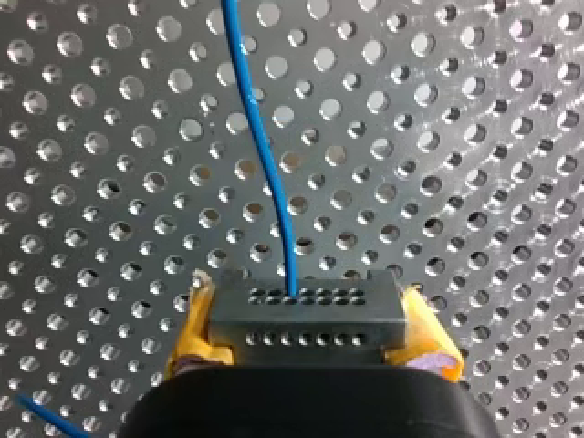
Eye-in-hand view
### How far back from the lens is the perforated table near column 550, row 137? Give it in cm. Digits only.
23.9

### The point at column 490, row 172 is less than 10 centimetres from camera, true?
No

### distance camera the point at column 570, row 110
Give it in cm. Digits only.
23.6

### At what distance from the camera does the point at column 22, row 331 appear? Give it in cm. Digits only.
26.3

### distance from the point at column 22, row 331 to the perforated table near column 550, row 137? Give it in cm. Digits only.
25.7

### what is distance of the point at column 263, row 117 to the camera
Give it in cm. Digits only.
23.3

